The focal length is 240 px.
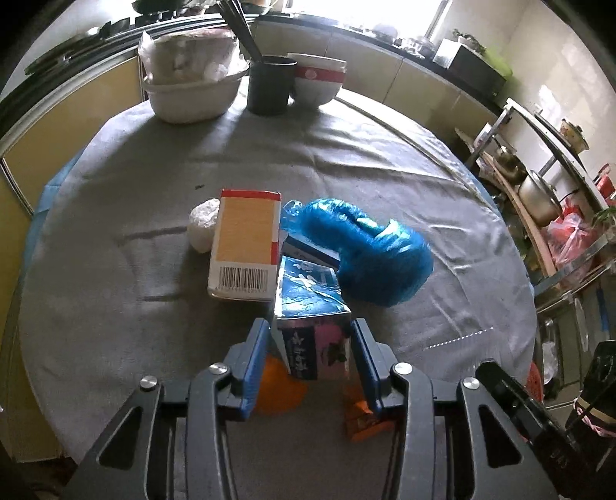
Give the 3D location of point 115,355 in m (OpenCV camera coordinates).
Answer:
(-0.161, 0.077, 0.138)

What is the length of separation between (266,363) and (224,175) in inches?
8.51

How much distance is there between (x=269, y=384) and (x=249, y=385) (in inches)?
2.97

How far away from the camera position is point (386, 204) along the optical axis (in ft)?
0.969

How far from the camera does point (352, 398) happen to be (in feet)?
0.550

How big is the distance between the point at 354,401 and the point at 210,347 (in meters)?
0.123

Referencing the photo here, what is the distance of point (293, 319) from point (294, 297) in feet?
0.063

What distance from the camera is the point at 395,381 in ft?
0.237

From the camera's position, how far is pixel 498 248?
0.330 meters

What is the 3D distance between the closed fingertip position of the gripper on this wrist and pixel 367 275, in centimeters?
6.0

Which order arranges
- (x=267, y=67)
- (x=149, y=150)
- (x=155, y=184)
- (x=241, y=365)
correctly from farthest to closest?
(x=267, y=67) → (x=149, y=150) → (x=155, y=184) → (x=241, y=365)

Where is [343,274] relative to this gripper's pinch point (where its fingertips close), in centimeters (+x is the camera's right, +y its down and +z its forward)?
(2.6, -2.7, 3.9)

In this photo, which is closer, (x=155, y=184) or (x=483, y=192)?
(x=155, y=184)

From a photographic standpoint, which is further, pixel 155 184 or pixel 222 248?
pixel 155 184

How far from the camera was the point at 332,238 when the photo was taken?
0.165 meters

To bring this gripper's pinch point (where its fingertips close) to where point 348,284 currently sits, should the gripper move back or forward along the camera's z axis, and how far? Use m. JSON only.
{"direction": "forward", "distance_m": 0.042}

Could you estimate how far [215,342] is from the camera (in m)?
0.170

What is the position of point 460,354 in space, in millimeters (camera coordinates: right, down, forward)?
(173, 103, 212)

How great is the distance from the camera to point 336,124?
38.0cm

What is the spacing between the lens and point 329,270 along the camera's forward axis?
16.3cm

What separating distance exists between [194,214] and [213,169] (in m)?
0.108

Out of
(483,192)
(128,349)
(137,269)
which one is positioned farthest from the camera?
(483,192)

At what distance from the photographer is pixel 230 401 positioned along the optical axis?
64 millimetres

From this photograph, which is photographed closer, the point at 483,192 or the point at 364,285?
the point at 364,285

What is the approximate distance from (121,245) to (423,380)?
261 millimetres

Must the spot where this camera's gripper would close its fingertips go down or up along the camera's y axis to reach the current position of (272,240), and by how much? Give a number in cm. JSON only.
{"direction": "up", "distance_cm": 5.1}

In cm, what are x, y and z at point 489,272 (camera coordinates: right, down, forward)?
(28.7, 1.4, 29.2)
